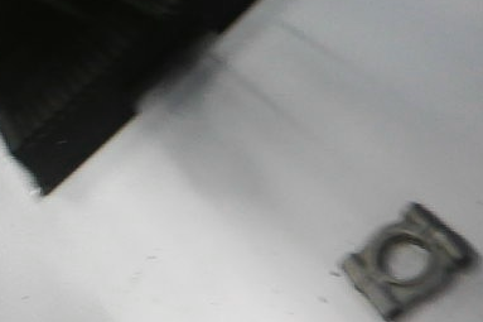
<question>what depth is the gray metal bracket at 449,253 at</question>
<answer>11 inches.</answer>
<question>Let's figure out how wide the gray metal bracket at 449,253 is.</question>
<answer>2 inches.</answer>
